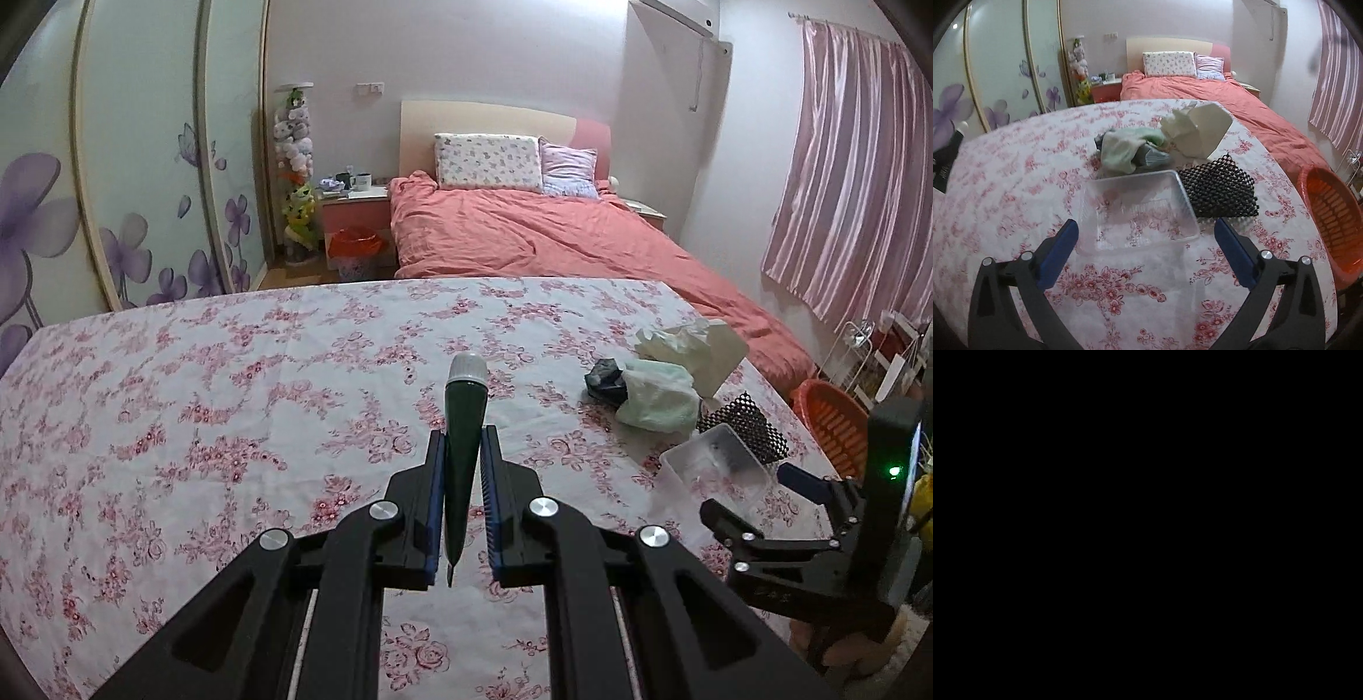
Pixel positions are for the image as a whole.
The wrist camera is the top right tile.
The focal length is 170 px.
The estimated depth of the pale green bag located at x=1126, y=148 from the camera is 16.5 centimetres.
Relative to the camera, the surface at x=1046, y=252 sits at a depth of 6.9 centimetres.
Seen from the camera, the surface at x=1057, y=78 lies at a depth of 162.0 centimetres.
Looking at the surface at x=1144, y=59 and the surface at x=1281, y=132, what sits nearer the lens is the surface at x=1281, y=132.
